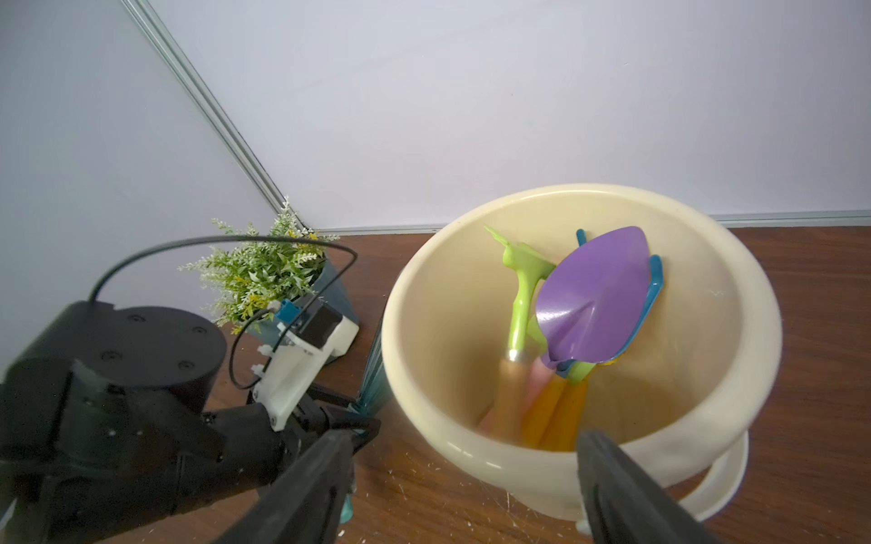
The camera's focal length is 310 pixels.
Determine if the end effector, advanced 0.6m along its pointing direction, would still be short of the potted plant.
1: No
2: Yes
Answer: 1
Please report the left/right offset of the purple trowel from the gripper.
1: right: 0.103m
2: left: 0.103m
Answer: 1
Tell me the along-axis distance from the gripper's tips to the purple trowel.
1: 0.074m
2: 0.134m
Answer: 2
